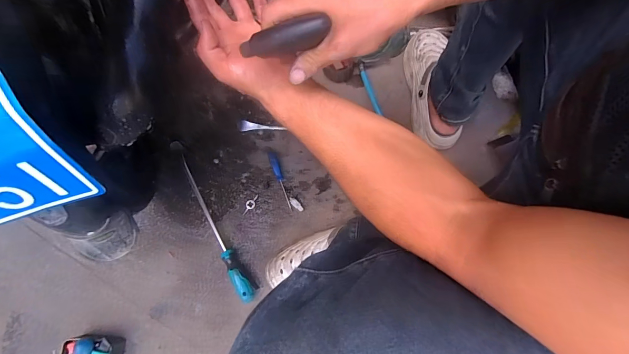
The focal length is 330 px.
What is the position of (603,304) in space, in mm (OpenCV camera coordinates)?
(143, 63, 163)

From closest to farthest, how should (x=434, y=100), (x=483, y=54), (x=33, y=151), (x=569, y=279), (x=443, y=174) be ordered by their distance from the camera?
1. (x=569, y=279)
2. (x=33, y=151)
3. (x=443, y=174)
4. (x=483, y=54)
5. (x=434, y=100)

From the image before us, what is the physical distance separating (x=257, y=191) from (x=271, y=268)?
170 mm

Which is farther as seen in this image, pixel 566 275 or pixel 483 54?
pixel 483 54

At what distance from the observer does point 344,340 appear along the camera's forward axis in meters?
0.189

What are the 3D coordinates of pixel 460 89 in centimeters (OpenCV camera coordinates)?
(27.6, -16.5, 62.2)

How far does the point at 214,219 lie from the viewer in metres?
0.674

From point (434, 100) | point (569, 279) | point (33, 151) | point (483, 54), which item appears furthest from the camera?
point (434, 100)

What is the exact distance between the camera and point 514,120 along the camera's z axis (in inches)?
30.62

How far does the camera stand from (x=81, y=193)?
279 millimetres

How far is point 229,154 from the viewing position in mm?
714

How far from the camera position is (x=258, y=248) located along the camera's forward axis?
66.5cm

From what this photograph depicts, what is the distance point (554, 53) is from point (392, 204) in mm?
299

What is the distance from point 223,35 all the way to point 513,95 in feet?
2.355

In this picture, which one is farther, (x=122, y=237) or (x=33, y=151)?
(x=122, y=237)

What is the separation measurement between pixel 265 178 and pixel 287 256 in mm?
177

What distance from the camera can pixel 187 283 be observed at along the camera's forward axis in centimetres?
63.8

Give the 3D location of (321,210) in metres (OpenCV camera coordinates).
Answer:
(0.015, 0.072, 0.694)

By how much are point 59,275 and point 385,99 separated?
782mm

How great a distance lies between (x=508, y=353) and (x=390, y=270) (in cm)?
9.2

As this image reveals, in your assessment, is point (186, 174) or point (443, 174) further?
point (186, 174)

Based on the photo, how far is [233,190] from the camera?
0.689 metres

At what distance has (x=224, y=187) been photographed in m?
0.690
